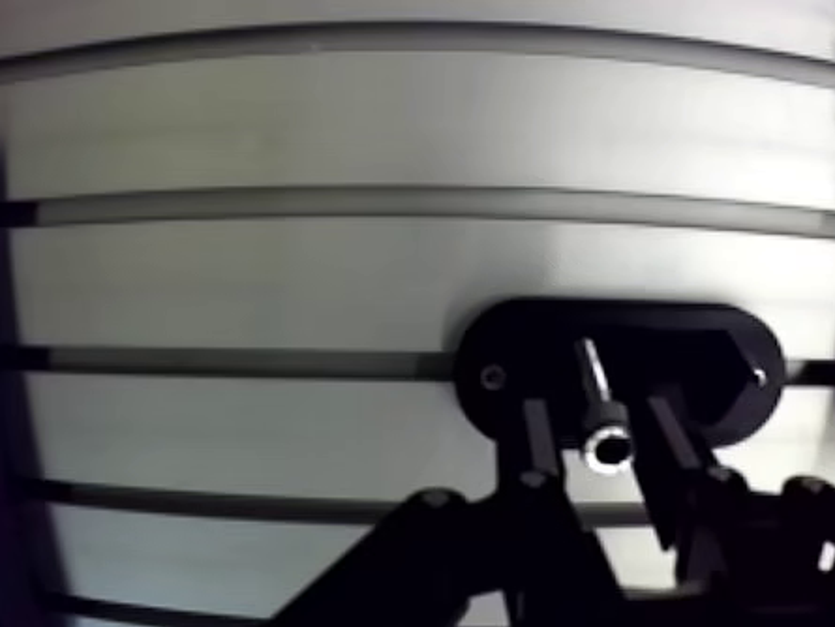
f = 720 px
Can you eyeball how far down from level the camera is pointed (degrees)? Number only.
79
